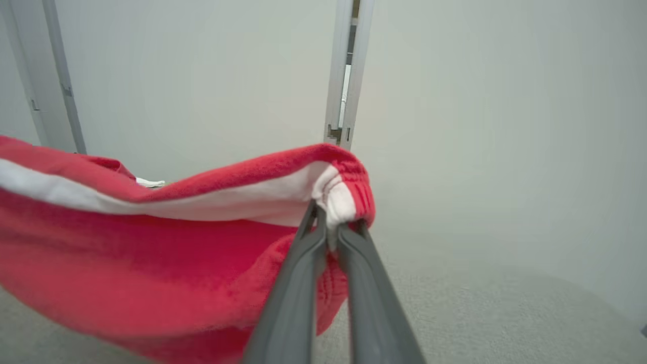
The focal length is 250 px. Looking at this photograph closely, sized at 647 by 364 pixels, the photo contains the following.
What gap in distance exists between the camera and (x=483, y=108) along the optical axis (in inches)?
22.17

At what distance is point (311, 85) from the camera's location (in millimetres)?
645

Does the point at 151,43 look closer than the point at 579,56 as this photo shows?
No

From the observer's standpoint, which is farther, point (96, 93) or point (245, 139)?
point (96, 93)

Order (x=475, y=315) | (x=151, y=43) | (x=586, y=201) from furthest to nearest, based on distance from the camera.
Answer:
(x=151, y=43)
(x=586, y=201)
(x=475, y=315)

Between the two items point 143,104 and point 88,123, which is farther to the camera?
point 88,123

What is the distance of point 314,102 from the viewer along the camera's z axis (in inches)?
25.97

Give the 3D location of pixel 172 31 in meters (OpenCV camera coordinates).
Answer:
(-0.426, -0.423, 0.686)

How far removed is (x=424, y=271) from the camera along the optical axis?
352 millimetres

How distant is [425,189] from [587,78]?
1.322 feet

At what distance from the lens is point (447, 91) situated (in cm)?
57.1

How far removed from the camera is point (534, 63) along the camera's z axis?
0.509 metres

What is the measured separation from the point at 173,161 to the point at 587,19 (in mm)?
1139

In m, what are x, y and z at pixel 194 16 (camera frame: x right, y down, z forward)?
(-0.347, -0.444, 0.657)

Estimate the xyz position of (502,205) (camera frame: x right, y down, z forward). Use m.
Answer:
(0.456, 0.060, 0.627)

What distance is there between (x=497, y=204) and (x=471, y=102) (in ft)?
0.882

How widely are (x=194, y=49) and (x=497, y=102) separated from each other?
0.790 metres

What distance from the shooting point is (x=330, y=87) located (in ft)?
2.089

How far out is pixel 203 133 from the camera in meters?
0.781

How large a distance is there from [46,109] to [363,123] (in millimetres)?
1080

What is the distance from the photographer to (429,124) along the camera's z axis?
60.7 centimetres

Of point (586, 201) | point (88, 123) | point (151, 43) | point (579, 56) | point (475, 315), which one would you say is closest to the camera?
point (475, 315)

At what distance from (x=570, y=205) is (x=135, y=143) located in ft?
4.292
